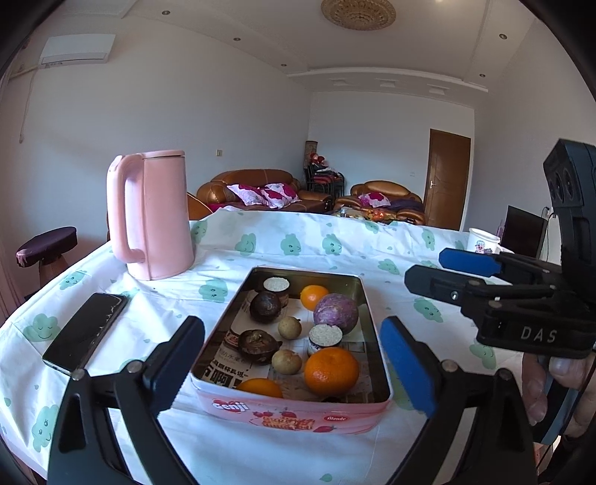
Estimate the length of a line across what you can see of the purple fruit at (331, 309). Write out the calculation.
Physical size ≈ 4.8 cm
Edges: (316, 304), (358, 319)
Size in the image = √((358 − 316)² + (319 − 304)²) = 45 px
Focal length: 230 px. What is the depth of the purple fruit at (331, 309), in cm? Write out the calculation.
Distance from the camera = focal length × physical size ÷ size in the image = 230 × 4.8 ÷ 45 = 24.5 cm
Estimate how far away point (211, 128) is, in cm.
247.9
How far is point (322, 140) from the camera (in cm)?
444.2
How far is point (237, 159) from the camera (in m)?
3.04
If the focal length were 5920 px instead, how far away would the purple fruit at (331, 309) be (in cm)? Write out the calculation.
Distance from the camera = focal length × physical size ÷ size in the image = 5920 × 4.8 ÷ 45 = 631.5 cm
